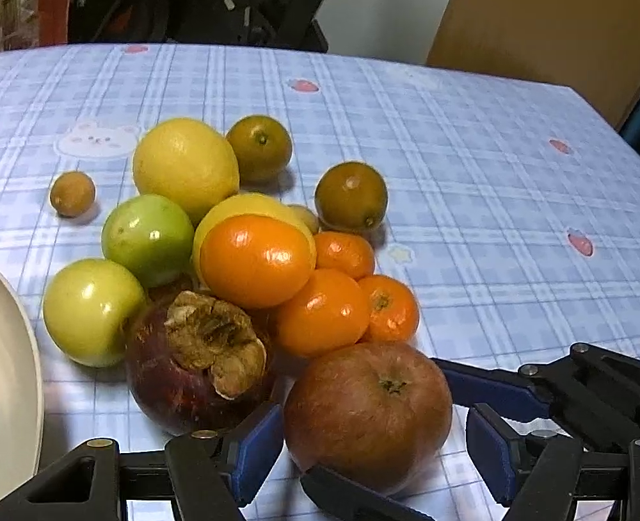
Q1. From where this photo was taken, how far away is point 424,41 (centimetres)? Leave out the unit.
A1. 119.5

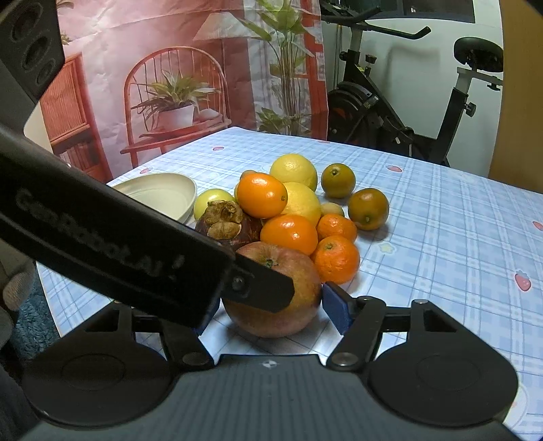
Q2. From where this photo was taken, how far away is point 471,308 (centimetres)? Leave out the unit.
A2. 14.7

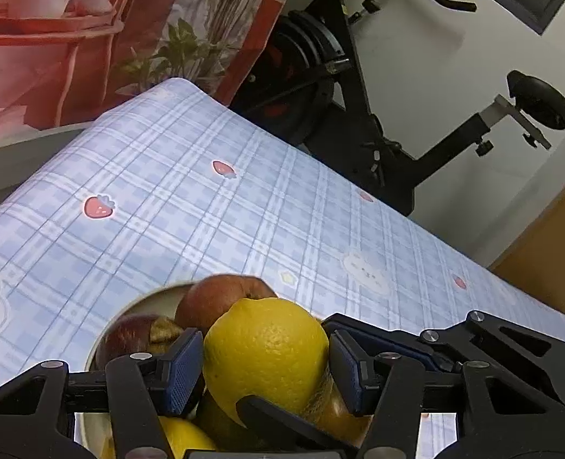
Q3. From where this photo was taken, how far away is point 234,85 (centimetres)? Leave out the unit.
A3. 118.0

